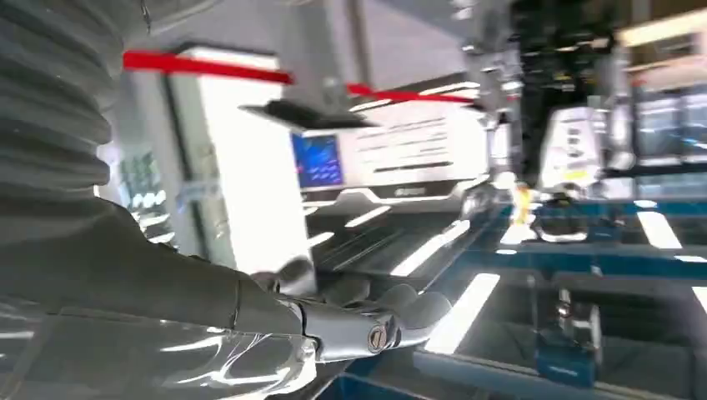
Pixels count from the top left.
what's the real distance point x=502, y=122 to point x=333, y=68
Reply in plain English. The distance is about 0.91 metres.
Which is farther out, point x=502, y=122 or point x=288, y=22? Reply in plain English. My answer is point x=502, y=122.
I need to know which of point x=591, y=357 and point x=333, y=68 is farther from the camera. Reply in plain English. Point x=591, y=357, it's more distant.
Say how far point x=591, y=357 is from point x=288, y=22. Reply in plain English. 2.11 metres or so.
